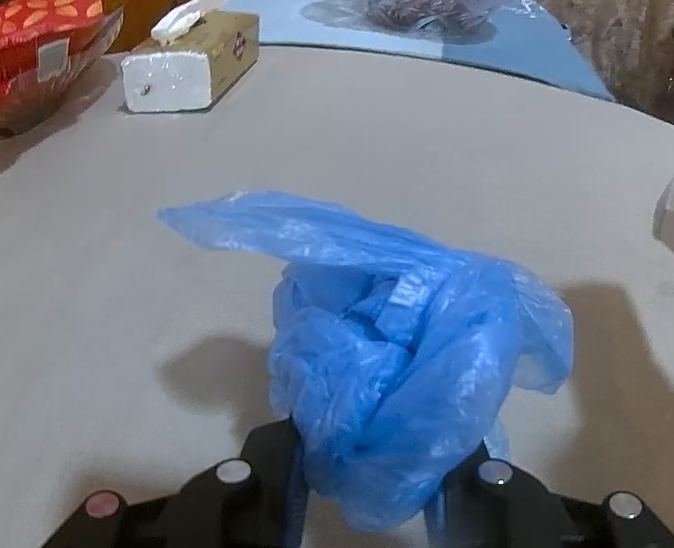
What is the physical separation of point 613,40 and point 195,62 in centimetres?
212.0

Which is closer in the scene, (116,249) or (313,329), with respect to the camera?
(313,329)

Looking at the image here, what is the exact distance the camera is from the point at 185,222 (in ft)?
0.330

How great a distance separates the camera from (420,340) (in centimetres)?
8.7

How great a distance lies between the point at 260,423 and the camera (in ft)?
0.551

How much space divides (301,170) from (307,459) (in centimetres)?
22.3

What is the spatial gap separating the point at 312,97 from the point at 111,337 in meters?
0.254

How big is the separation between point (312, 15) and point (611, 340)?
1.744ft

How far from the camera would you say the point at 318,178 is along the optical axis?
0.272 metres

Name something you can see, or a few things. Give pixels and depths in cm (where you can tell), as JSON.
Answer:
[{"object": "glass dish", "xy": [18, 111]}, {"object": "grey round table", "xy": [42, 317], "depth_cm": 19.9}, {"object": "tissue box", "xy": [192, 61], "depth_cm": 30.0}, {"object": "crumpled blue plastic bag", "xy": [405, 345], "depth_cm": 8.8}]

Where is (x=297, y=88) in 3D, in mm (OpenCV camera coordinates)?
(-37, -163, 360)

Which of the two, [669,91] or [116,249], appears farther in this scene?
[669,91]

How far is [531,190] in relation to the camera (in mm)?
270

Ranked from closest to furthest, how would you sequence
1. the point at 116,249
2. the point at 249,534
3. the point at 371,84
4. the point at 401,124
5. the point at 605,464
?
the point at 249,534 < the point at 605,464 < the point at 116,249 < the point at 401,124 < the point at 371,84

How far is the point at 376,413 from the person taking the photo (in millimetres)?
81

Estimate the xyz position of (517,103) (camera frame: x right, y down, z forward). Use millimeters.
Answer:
(165, -160, 359)

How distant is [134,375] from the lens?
0.180 meters

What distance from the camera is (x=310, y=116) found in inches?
12.79
